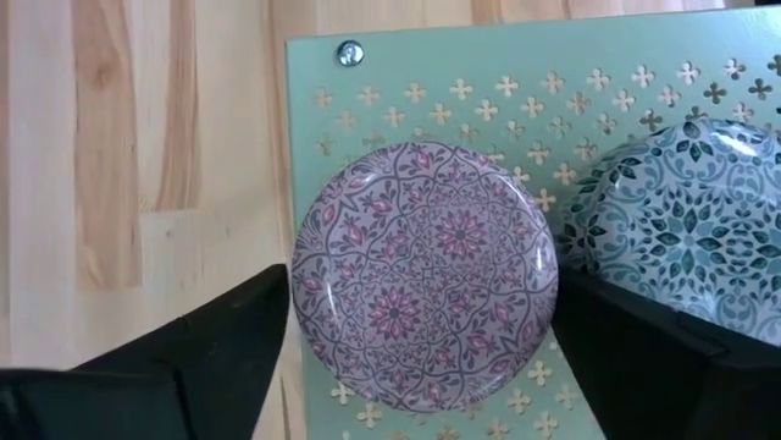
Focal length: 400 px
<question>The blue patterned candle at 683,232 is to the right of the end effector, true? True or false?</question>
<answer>true</answer>
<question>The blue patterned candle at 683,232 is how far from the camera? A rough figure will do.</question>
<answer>87 millimetres</answer>
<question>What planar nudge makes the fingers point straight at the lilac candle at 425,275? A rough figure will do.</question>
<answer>left by 2 millimetres / up by 14 millimetres</answer>
